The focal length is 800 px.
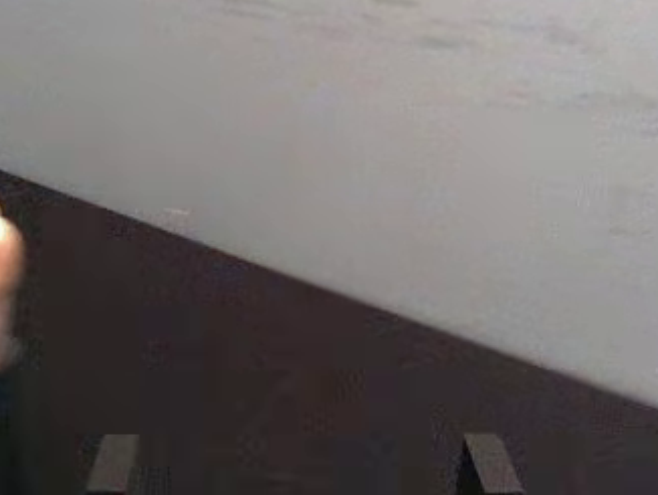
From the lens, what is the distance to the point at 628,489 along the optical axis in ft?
1.32

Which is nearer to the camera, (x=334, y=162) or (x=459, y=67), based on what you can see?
(x=459, y=67)

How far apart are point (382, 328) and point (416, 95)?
0.13 metres

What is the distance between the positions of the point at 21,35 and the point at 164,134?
120mm

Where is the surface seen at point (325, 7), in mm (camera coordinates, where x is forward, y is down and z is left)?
(433, -132, 2)

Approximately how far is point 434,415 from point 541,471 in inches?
2.26

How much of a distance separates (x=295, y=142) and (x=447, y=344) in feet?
0.48

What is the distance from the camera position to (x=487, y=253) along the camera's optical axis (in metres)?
0.47

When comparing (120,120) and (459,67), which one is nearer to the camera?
(459,67)

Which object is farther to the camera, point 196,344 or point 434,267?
point 434,267

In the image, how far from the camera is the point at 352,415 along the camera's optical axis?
1.347 ft

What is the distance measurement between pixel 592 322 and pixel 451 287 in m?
0.08

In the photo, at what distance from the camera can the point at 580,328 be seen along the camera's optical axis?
0.47 metres

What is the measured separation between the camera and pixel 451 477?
390 millimetres

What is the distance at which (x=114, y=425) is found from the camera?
38.0 cm

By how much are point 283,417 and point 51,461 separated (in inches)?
4.46

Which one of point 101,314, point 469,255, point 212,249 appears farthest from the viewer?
point 212,249

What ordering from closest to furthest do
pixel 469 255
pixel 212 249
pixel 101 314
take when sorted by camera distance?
pixel 101 314 < pixel 469 255 < pixel 212 249

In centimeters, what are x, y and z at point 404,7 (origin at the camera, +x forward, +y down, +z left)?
(41.9, -12.7, -4.0)

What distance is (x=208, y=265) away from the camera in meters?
0.49

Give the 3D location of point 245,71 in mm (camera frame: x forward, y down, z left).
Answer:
(466, -104, 50)

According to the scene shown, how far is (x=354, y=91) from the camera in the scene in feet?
1.47

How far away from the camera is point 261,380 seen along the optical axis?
1.375 ft
